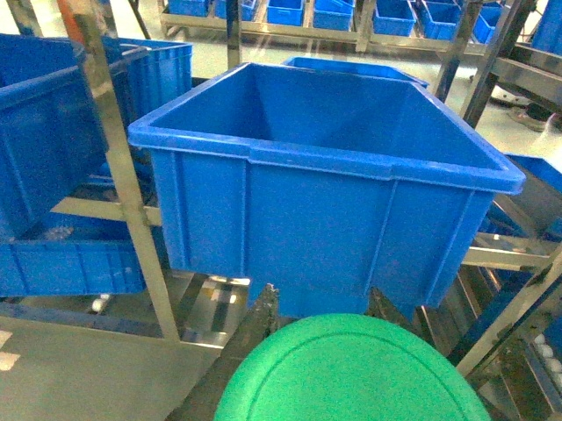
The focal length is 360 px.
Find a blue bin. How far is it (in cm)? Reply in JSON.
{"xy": [317, 193], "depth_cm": 32.4}
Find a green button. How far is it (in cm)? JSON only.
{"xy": [342, 367], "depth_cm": 6.8}
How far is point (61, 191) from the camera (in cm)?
51.1
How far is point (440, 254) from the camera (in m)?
0.35
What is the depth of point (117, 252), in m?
0.82
